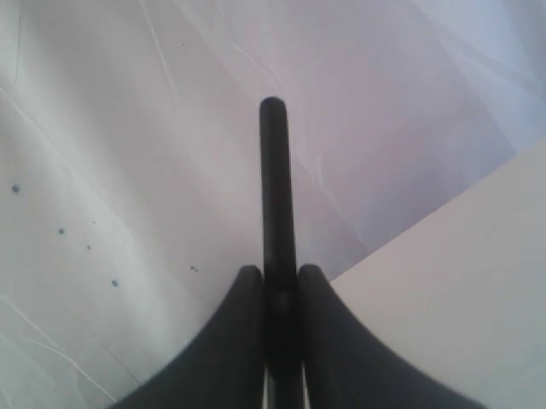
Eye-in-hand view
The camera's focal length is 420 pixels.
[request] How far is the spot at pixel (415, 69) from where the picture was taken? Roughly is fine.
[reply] 57 centimeters.
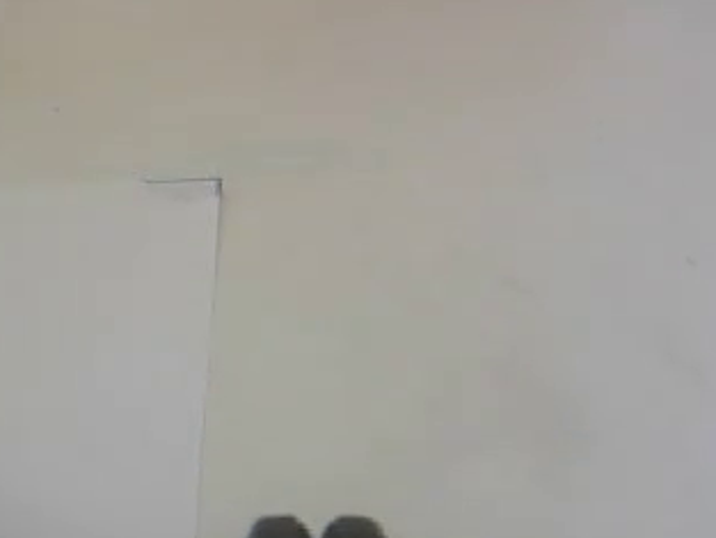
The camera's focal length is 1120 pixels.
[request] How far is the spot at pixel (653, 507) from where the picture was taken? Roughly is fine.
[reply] 33 centimeters.
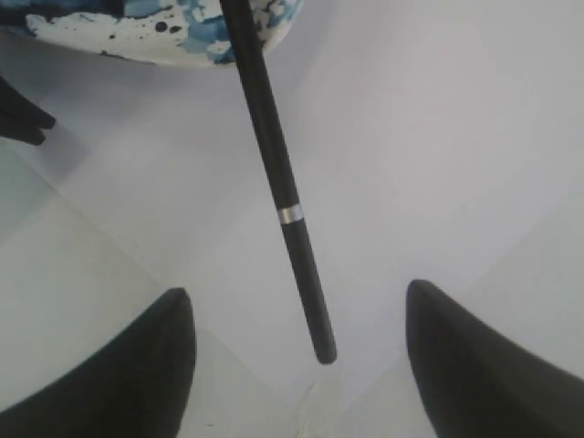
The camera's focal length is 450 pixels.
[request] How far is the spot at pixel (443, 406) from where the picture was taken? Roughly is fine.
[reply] 10 centimeters.
